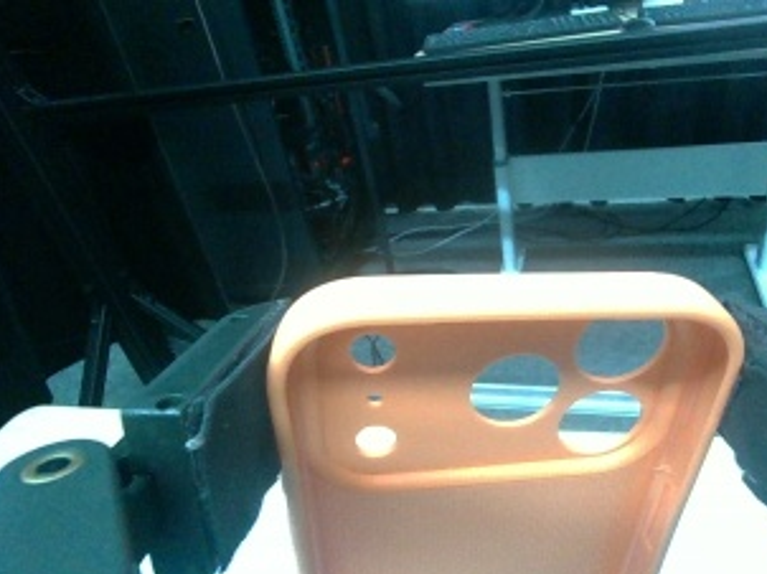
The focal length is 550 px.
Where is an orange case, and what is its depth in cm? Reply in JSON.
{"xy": [478, 519], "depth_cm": 9.6}
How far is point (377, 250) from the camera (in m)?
2.041
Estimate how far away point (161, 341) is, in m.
1.557
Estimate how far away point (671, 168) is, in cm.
152.3
